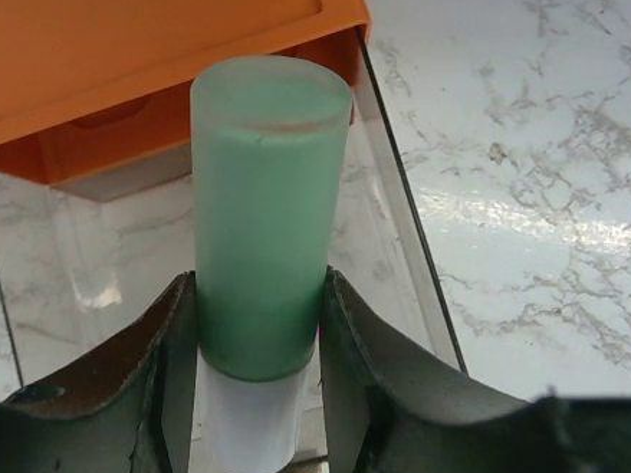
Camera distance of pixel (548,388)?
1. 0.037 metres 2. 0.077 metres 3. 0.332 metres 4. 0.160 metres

3

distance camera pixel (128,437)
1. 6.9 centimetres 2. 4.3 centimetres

1

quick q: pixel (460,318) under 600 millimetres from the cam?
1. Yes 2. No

1

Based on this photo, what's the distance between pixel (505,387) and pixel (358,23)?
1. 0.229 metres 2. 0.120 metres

1

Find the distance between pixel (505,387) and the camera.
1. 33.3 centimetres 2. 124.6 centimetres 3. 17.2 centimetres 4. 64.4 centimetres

1

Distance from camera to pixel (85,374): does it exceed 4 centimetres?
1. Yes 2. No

1

